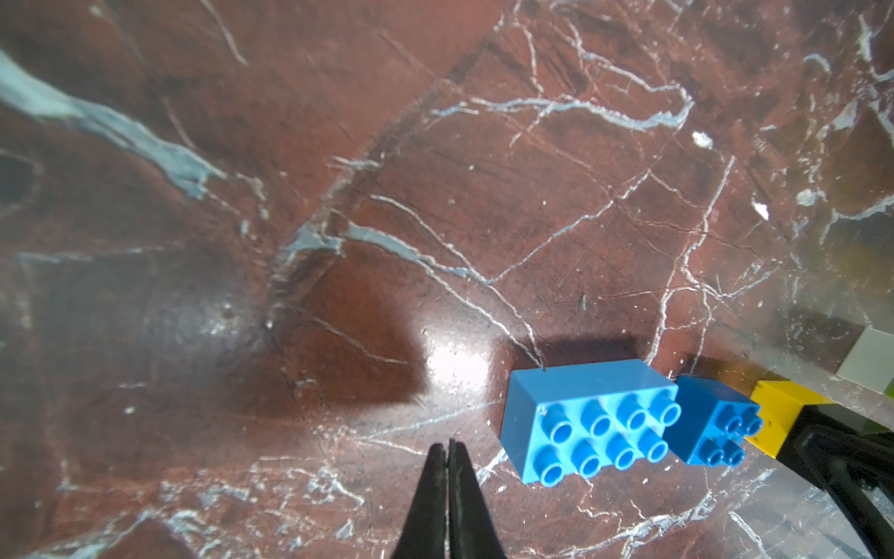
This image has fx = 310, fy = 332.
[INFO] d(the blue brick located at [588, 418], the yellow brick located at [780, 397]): 140 mm
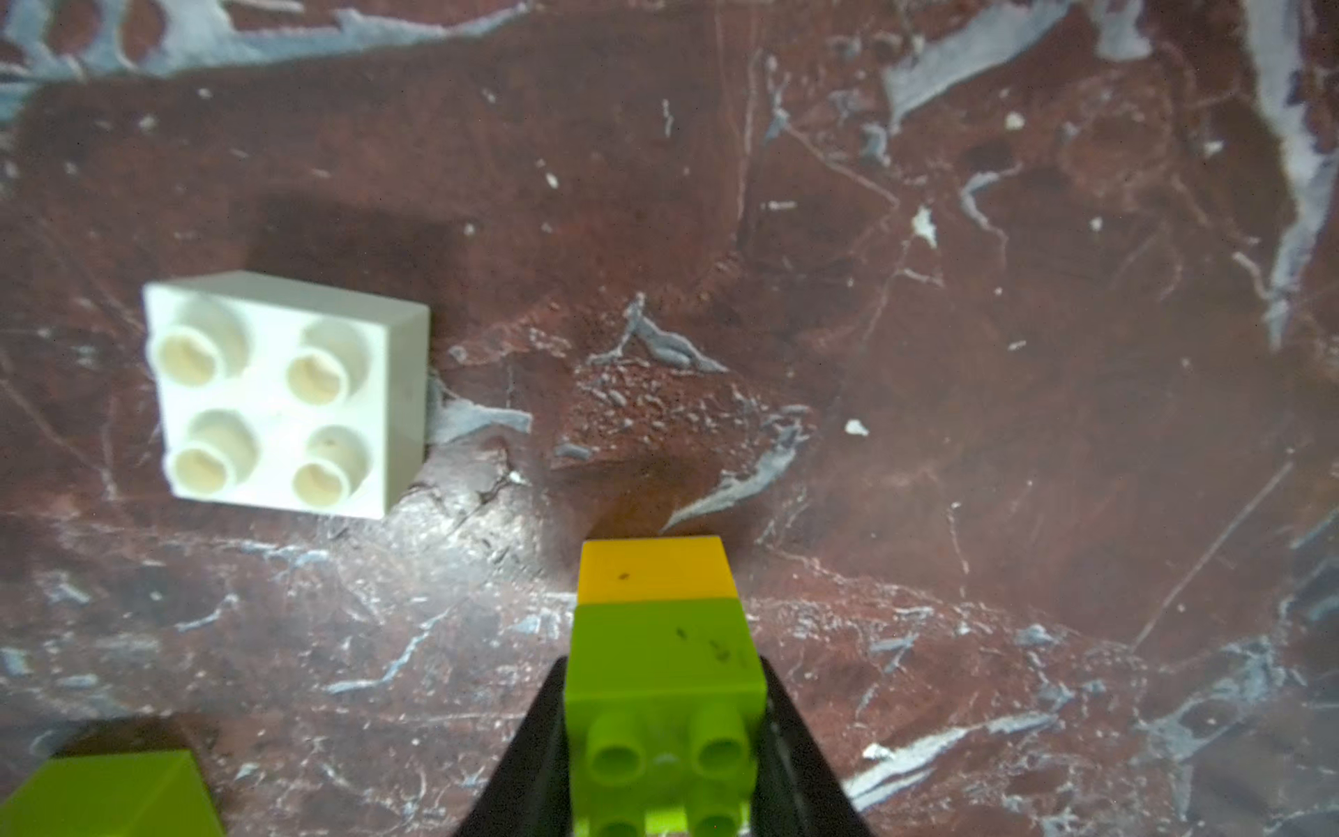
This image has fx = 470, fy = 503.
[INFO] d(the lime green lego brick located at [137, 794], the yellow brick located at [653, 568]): 129 mm
